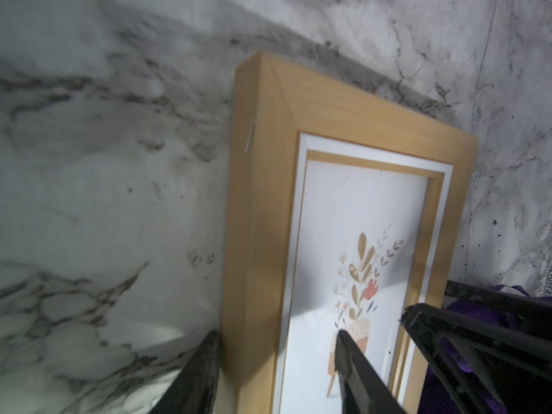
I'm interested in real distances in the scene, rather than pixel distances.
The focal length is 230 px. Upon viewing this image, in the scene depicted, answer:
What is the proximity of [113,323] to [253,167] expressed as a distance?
0.215ft

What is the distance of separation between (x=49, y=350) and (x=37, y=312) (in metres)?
0.013

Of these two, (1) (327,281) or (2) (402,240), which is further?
(2) (402,240)

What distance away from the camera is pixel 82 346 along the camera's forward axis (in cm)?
7.1

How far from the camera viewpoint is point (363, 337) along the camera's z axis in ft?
0.431

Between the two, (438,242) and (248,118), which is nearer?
(248,118)

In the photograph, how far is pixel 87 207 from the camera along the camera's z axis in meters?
0.062

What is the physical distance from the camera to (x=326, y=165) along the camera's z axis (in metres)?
0.093

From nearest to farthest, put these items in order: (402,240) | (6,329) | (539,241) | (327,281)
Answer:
(6,329) < (327,281) < (402,240) < (539,241)

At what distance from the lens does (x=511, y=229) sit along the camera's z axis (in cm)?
25.0

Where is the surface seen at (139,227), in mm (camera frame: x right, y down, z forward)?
(-42, 6, 71)

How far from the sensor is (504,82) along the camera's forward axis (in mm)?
171

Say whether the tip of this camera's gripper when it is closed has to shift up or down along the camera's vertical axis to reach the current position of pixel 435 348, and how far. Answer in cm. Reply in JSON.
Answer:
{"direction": "down", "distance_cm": 2.2}

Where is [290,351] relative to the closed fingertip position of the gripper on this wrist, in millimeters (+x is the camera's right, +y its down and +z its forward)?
(9, 10, 9)

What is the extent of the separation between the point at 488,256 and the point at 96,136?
31.3 cm

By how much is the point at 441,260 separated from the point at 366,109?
110 millimetres

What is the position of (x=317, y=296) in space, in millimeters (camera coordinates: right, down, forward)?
(19, 38, 105)

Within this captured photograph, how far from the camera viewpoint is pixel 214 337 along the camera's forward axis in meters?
0.088

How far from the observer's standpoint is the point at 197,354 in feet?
0.265

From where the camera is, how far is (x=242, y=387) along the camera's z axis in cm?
8.1

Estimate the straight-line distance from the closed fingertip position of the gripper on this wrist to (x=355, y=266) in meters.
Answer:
0.051

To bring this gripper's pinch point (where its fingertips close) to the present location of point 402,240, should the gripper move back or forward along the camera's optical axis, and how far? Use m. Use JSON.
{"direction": "forward", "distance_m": 0.036}

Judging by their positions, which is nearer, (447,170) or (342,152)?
(342,152)

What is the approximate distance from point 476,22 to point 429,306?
155 mm

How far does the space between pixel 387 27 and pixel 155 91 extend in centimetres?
10.2

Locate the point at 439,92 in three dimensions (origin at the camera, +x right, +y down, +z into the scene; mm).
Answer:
(93, -61, 135)

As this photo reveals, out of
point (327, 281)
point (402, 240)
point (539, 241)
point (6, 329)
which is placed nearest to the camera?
point (6, 329)
